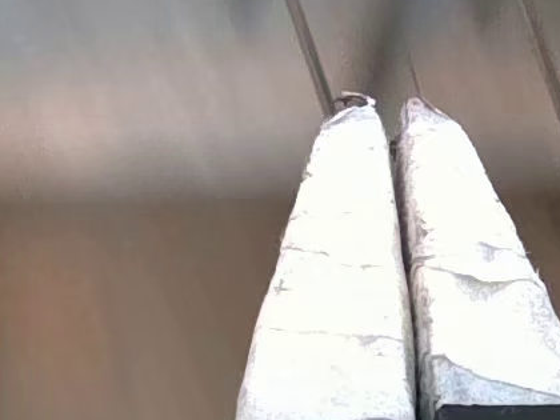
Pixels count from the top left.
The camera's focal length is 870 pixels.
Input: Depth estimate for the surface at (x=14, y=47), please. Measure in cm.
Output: 117 cm
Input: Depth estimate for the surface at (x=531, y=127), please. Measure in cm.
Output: 126 cm
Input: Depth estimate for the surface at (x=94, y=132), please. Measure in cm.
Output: 112 cm
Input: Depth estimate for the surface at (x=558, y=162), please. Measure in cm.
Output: 123 cm
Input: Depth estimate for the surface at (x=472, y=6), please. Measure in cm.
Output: 137 cm
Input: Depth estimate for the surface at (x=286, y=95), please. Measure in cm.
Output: 121 cm
